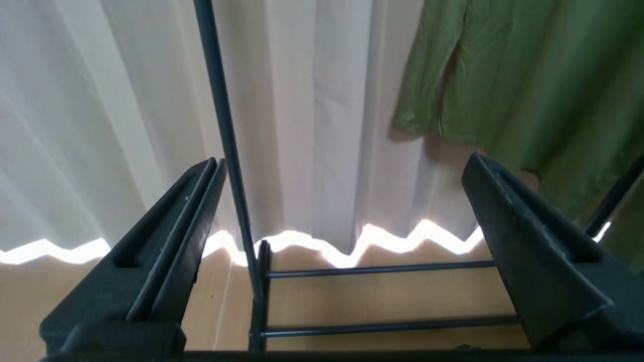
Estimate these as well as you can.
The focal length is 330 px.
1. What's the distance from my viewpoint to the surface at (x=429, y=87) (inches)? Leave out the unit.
24.1
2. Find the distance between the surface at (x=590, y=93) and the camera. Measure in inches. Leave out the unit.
18.2
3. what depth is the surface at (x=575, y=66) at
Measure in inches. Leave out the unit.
17.8
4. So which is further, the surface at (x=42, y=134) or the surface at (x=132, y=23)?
surface at (x=42, y=134)
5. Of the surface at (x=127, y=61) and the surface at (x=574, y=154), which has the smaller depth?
surface at (x=574, y=154)
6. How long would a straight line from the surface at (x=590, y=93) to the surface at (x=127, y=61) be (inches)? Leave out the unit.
29.4
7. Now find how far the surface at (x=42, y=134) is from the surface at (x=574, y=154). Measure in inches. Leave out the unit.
39.2
